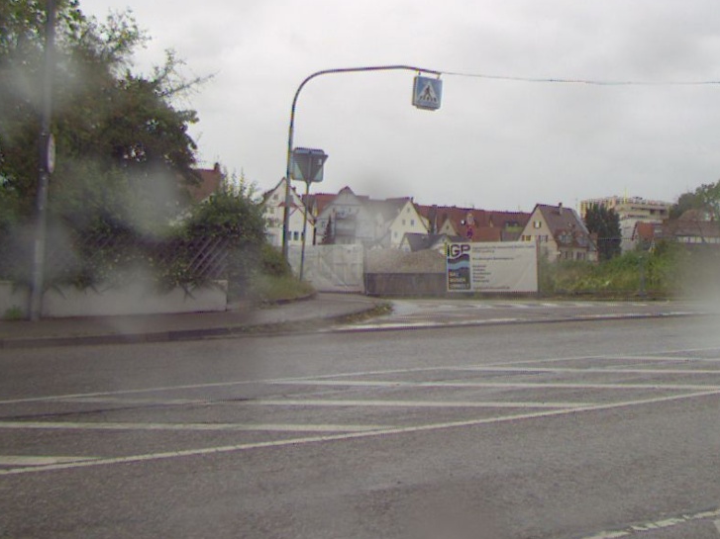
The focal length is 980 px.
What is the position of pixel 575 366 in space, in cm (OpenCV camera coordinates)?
(254, 110, 1156)

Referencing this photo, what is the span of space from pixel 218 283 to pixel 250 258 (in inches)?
43.5

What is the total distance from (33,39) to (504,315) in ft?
31.4

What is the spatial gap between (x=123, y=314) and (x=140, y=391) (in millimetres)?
7081

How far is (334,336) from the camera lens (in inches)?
549

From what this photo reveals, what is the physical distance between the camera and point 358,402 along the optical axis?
8.85m

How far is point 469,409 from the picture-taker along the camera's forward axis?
8553 millimetres

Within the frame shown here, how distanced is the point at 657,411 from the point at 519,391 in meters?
1.42

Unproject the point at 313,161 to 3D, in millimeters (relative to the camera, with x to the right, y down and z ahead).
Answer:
(-1096, -2447, 22812)

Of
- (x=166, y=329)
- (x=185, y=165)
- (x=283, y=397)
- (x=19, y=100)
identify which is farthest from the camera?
(x=185, y=165)

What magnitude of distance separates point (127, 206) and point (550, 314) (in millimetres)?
9318

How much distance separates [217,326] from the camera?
14.6 metres

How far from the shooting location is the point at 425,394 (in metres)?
9.38

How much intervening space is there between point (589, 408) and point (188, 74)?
711 inches

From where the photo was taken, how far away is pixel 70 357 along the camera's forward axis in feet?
37.8

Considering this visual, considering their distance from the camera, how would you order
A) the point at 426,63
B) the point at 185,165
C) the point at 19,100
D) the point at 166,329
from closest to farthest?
1. the point at 166,329
2. the point at 19,100
3. the point at 426,63
4. the point at 185,165

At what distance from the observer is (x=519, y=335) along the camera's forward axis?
14531 mm

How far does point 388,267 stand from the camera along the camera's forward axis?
3774 cm

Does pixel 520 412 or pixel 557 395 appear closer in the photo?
pixel 520 412

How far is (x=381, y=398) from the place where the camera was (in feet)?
30.3

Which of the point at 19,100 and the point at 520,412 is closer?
the point at 520,412

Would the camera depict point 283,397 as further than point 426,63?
No

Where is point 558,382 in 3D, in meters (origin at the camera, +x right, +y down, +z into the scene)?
(2.07, 1.13, 10.30)
